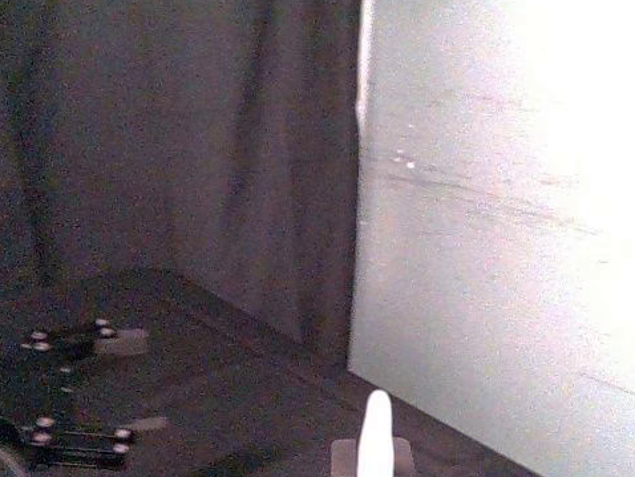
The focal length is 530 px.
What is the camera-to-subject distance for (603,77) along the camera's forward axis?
60.4 centimetres

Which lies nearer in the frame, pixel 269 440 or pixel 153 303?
pixel 269 440

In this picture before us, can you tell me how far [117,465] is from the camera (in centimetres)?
30.0

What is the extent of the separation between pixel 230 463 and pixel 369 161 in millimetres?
570

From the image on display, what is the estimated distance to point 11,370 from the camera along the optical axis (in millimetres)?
318

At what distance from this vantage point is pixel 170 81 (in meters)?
0.747

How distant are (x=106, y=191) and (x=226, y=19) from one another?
29.7 centimetres

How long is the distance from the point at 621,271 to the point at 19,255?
0.775 metres

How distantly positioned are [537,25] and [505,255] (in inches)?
11.79

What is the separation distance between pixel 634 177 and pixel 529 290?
19.8cm

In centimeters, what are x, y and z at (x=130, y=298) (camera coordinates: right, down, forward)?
(-25.3, 8.2, 71.3)

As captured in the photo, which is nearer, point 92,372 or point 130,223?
point 92,372

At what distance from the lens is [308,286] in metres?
0.913

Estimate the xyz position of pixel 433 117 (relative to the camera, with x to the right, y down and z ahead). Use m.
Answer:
(0.171, -0.178, 0.773)

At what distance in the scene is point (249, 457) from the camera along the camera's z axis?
1.416 ft

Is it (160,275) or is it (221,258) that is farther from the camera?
(221,258)

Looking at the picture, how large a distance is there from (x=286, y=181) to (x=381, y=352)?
348mm

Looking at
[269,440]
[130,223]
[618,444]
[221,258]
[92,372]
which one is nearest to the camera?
[269,440]

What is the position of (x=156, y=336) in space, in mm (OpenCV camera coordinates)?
(-190, 116, 617)

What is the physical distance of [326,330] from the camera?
0.925 metres

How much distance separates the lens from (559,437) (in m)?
0.717

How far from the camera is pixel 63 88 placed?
68.2 cm

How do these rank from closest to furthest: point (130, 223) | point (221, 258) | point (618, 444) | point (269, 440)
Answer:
point (269, 440) < point (618, 444) < point (130, 223) < point (221, 258)
